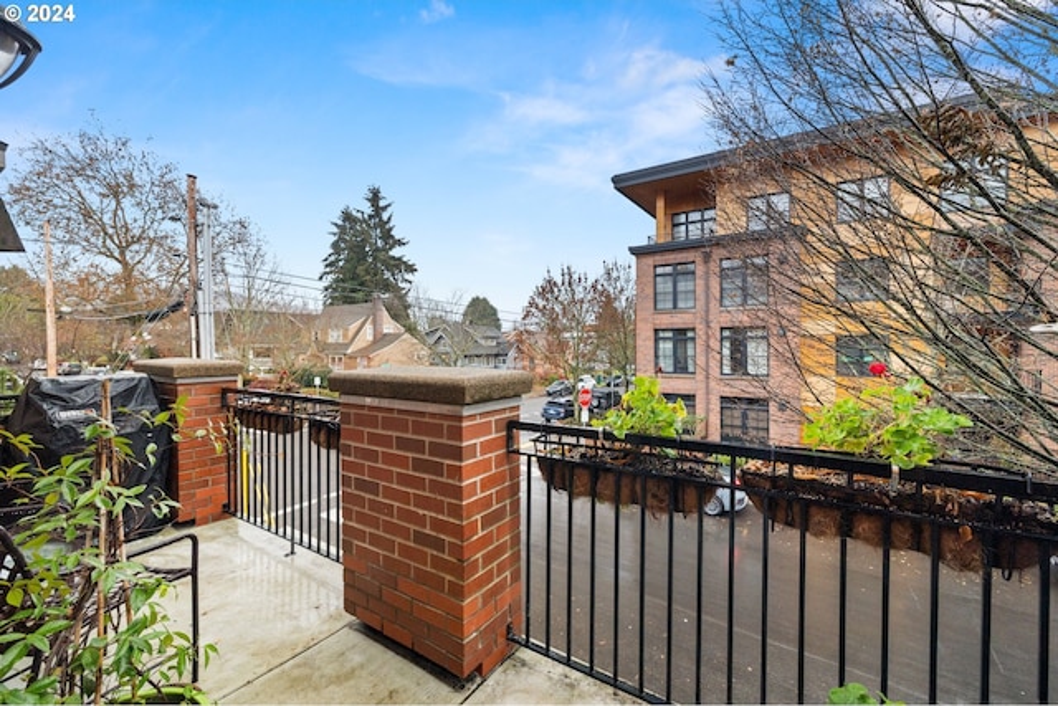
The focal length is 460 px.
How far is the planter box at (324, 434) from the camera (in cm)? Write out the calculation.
Endpoints: (309, 434), (340, 434)
Real size ≈ 19.2 cm
Size in pixels = 340 − 309 = 31 px
Depth = focal length × real size / size in pixels = 460 × 19.2 / 31 = 284.9 cm
